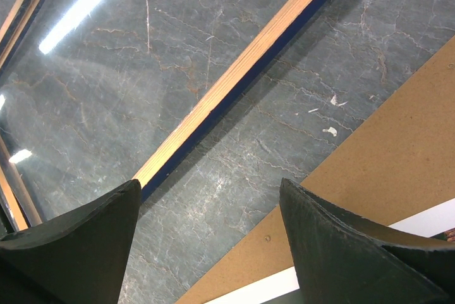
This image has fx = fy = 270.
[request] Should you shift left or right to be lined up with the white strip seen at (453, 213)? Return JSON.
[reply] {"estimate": "right"}
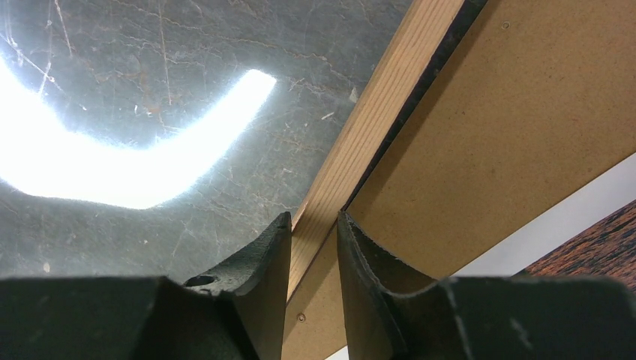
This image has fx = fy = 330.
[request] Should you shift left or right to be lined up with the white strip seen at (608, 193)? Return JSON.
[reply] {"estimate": "right"}
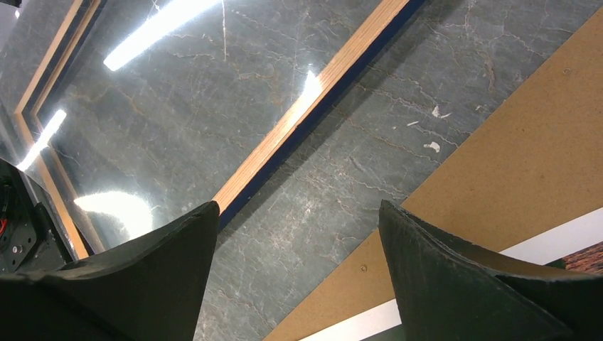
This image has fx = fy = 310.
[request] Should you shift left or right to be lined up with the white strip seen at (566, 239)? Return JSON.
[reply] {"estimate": "right"}
